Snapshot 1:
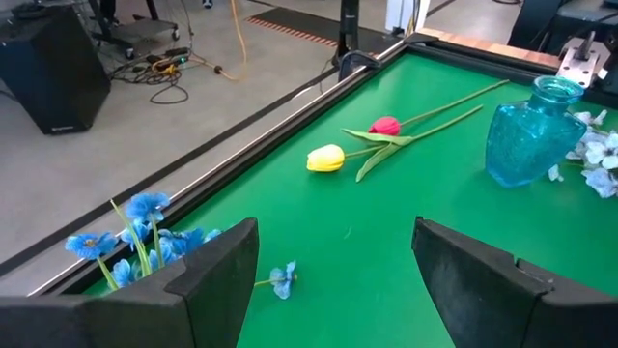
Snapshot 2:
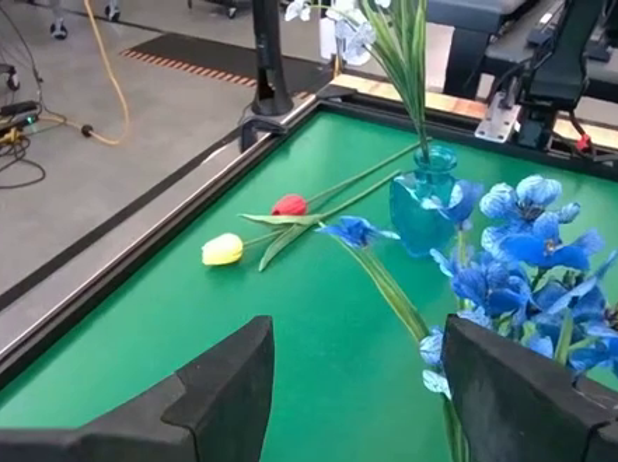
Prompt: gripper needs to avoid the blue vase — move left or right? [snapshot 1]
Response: Left.

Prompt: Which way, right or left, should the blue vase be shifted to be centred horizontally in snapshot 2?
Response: Left.

